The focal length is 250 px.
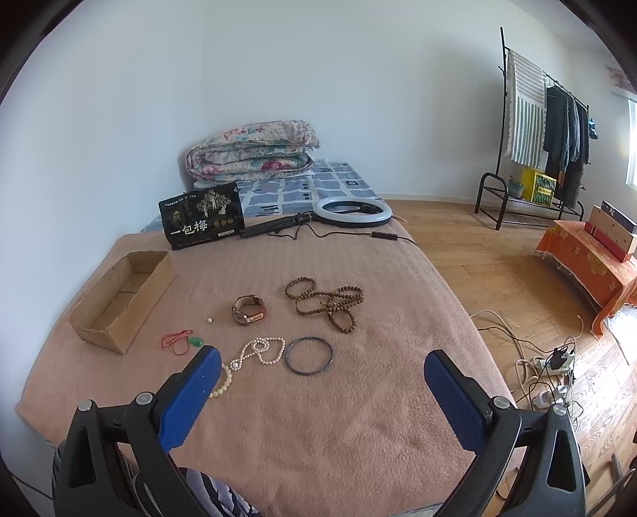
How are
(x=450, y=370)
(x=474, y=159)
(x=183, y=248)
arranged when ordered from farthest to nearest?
(x=474, y=159), (x=183, y=248), (x=450, y=370)

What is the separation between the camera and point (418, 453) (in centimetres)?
21.7

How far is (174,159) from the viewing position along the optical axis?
1064 millimetres

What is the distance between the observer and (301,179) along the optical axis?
1.215m

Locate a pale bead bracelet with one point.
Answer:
(224, 381)

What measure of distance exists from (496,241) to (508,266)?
0.299m

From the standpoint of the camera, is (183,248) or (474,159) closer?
(183,248)

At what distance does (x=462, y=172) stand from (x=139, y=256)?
2.261 meters

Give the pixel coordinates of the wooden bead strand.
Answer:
[330,304]

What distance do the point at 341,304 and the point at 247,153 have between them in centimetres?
112.5

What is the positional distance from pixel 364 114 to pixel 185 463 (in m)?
1.961

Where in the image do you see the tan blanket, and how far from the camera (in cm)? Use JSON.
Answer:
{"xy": [318, 417], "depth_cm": 26.7}

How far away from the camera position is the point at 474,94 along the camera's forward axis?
1.297 meters

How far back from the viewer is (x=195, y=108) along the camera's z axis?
1.199 m

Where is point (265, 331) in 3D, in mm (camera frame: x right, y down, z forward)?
(-89, 90, 384)

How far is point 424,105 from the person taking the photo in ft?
4.646

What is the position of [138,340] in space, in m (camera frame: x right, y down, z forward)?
(-0.339, 0.120, 0.354)

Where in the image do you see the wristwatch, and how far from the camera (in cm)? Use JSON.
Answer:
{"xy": [249, 309], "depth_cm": 42.5}

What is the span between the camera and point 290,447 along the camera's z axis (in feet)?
0.770

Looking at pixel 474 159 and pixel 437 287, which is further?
pixel 474 159

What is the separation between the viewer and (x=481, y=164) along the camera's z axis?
1.665 meters
